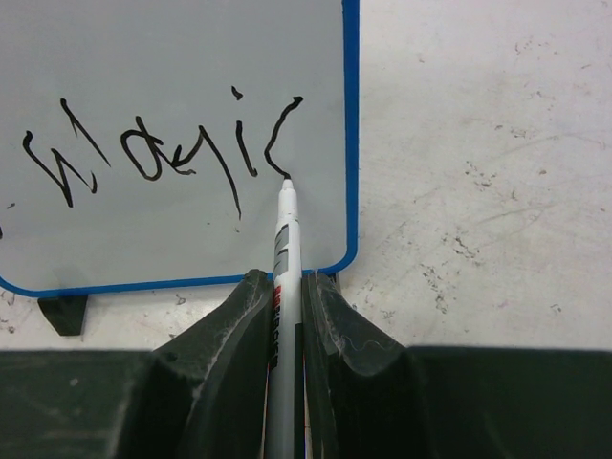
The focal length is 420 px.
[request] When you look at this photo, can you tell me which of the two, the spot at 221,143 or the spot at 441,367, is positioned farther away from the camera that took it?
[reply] spot at 221,143
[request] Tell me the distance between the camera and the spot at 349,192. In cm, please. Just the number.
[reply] 19.9
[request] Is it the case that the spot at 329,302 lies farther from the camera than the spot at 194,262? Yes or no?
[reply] no
